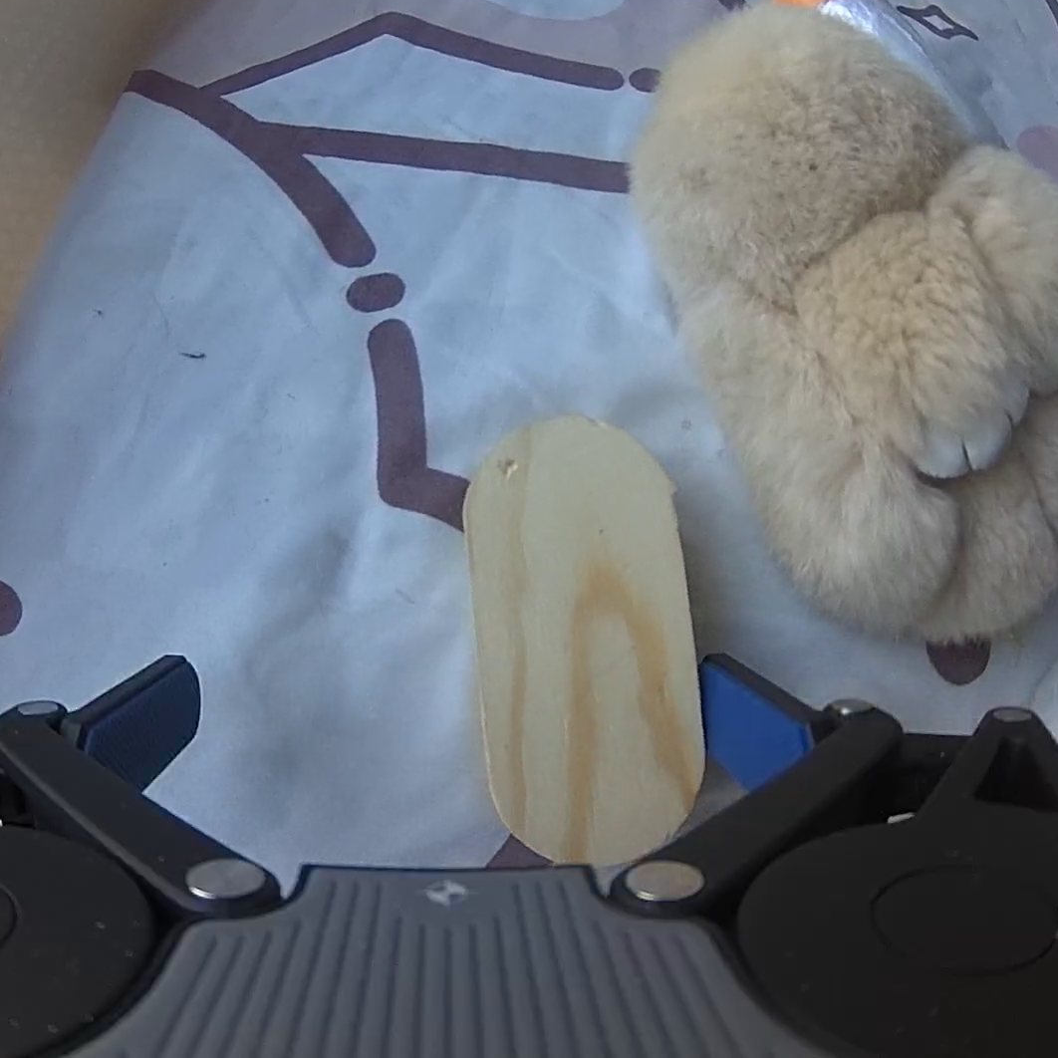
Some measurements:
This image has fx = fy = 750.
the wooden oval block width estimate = 4.1 cm.
